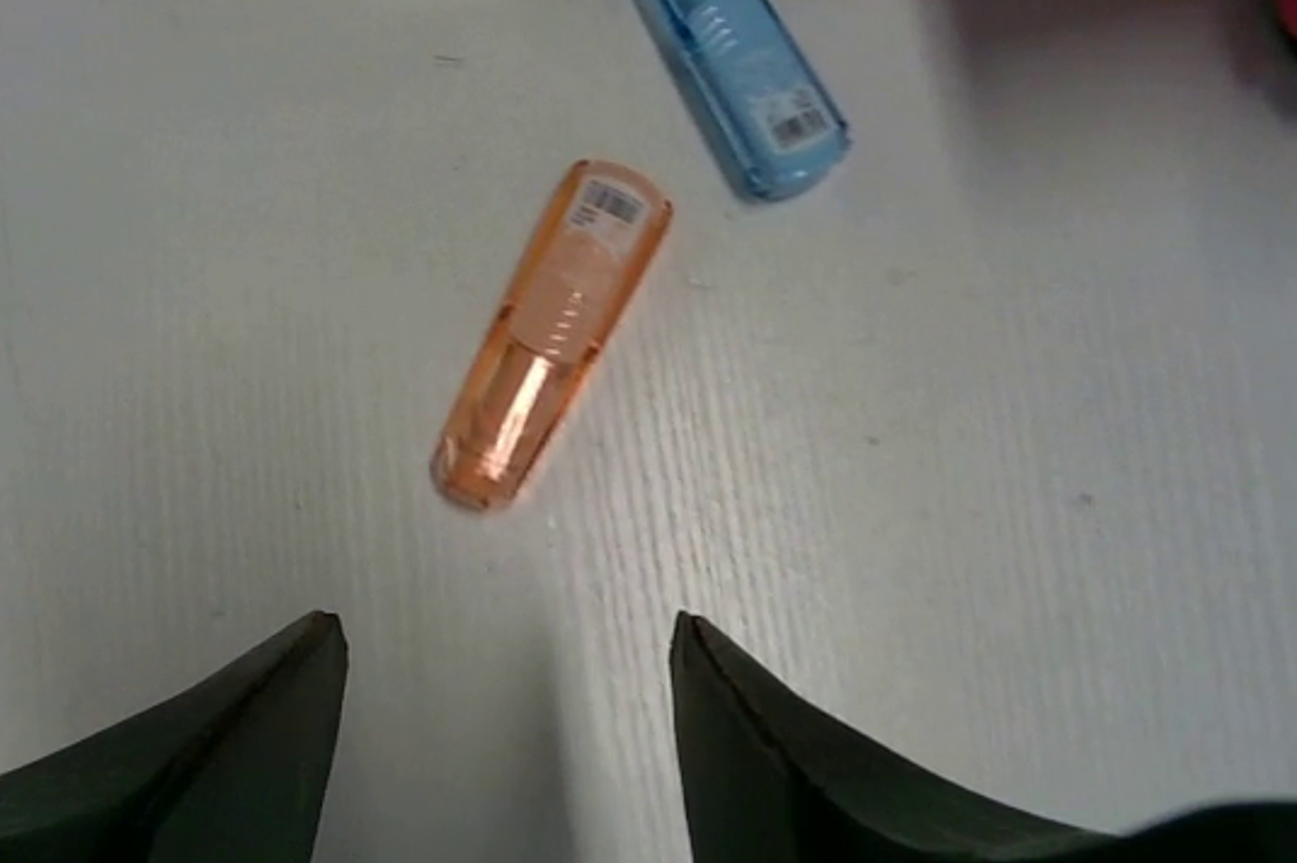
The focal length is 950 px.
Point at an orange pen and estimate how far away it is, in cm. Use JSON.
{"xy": [597, 238], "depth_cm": 21.6}
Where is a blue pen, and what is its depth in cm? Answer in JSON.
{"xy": [774, 129], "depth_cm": 22.0}
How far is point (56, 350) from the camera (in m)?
0.221
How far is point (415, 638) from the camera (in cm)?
21.8
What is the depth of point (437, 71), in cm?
23.3
